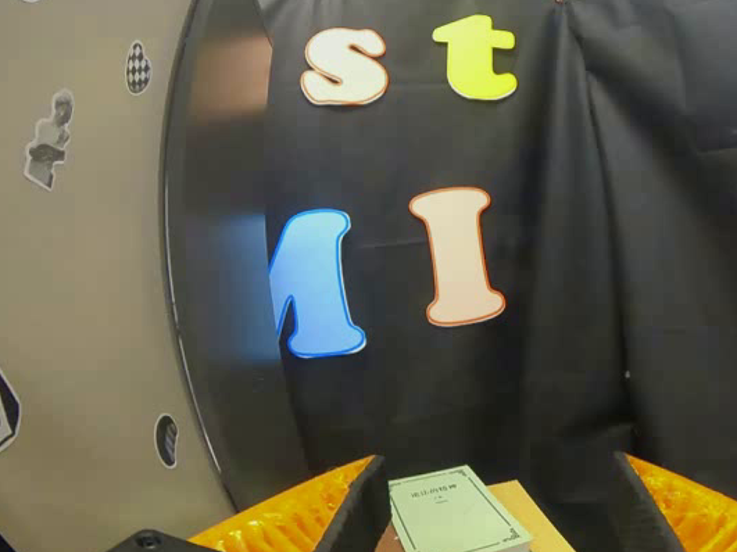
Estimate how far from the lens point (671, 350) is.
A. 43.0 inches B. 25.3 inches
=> B
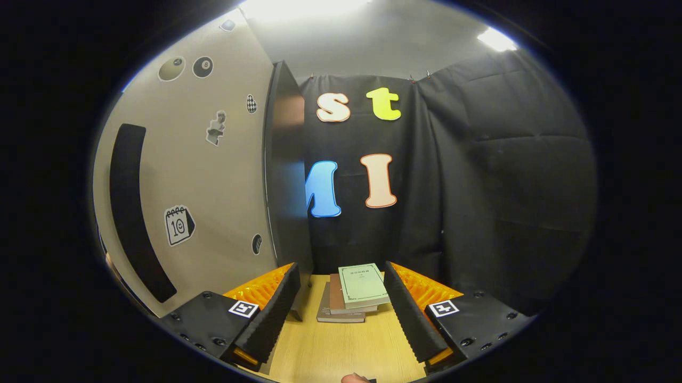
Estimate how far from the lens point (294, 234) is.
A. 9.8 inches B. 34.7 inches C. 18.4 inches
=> C
